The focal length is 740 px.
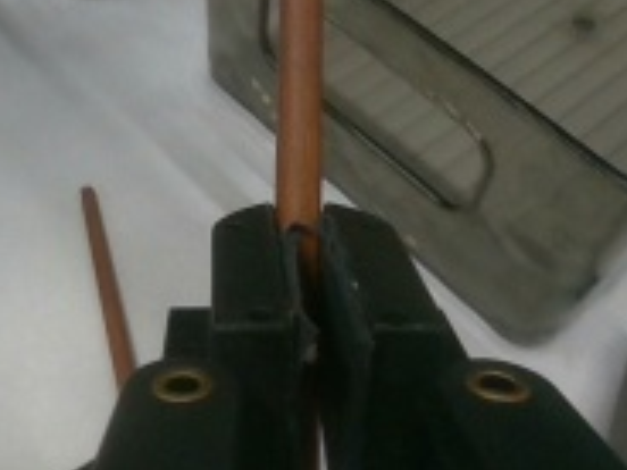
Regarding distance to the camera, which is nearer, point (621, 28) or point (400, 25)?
point (400, 25)

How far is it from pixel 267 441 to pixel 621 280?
18.7 centimetres

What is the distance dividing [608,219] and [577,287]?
1.23 inches

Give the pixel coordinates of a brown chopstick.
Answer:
(298, 28)

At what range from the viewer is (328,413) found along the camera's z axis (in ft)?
0.289

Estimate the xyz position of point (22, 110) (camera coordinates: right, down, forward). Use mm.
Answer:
(-104, -44, 254)

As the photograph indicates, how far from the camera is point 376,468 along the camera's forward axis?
0.078 metres

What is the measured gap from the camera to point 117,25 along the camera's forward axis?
28.2 centimetres

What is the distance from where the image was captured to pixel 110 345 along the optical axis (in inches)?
8.08

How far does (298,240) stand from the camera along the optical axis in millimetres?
97

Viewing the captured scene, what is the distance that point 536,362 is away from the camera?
8.53 inches

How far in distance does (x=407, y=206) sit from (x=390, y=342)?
14.6cm

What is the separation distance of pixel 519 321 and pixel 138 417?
162 mm

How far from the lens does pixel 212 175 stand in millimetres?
244

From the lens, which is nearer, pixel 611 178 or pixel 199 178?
pixel 611 178

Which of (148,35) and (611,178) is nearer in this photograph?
(611,178)

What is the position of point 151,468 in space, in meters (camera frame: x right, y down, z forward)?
(-0.013, 0.019, 0.058)

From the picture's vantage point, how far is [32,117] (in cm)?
25.2
